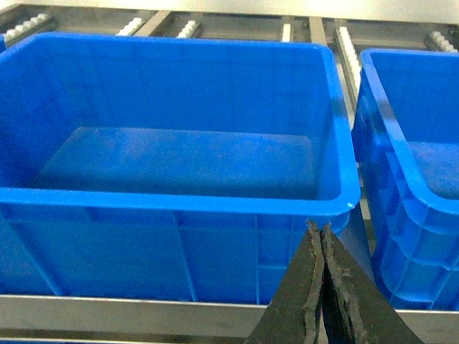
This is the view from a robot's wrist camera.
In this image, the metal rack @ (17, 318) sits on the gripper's left.
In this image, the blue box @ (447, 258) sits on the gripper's right.
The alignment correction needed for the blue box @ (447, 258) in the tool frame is 0.13 meters right and 0.16 meters down.
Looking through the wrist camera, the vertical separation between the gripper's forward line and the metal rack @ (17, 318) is 0.26 meters down.
